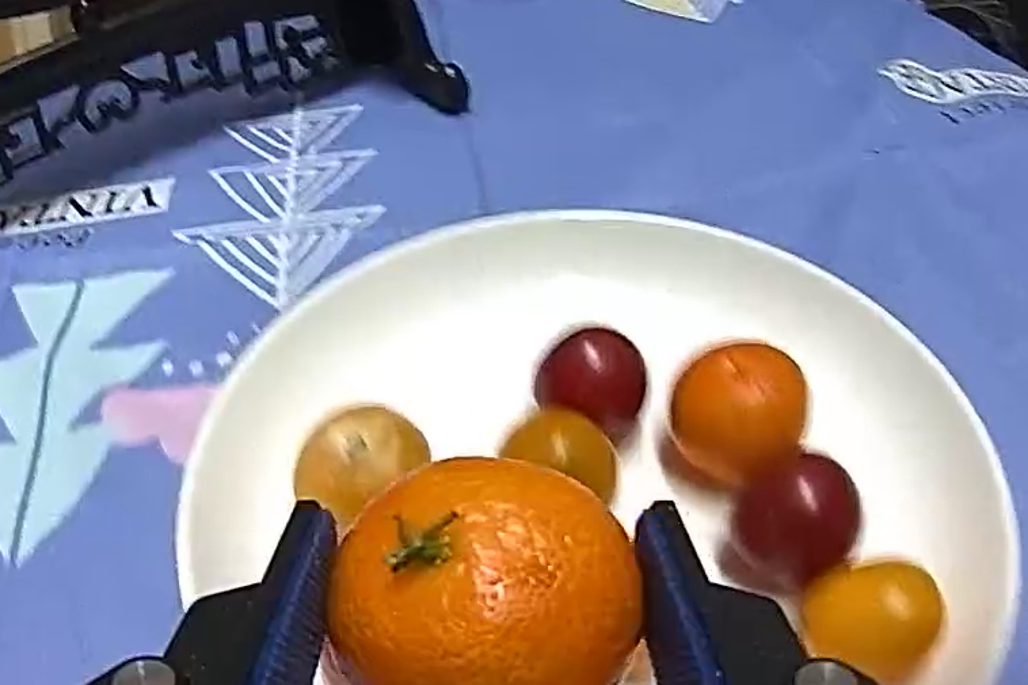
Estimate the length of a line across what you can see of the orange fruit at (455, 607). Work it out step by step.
Physical size ≈ 4.2 cm
Opposite edges: (328, 607), (642, 607)
Size in the image = 642 − 328 = 314 px
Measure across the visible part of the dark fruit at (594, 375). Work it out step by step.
Physical size ≈ 3.4 cm
Opposite edges: (547, 354), (643, 398)
Size in the image = √((643 − 547)² + (398 − 354)²) = 106 px
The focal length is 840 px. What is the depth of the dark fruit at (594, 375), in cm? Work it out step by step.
Depth = focal length × physical size ÷ size in the image = 840 × 3.4 ÷ 106 = 26.9 cm
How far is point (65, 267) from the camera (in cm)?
38.2
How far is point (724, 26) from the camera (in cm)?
57.2
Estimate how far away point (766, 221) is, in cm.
38.6
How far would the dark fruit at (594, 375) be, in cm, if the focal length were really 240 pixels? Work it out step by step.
Depth = focal length × physical size ÷ size in the image = 240 × 3.4 ÷ 106 = 7.7 cm
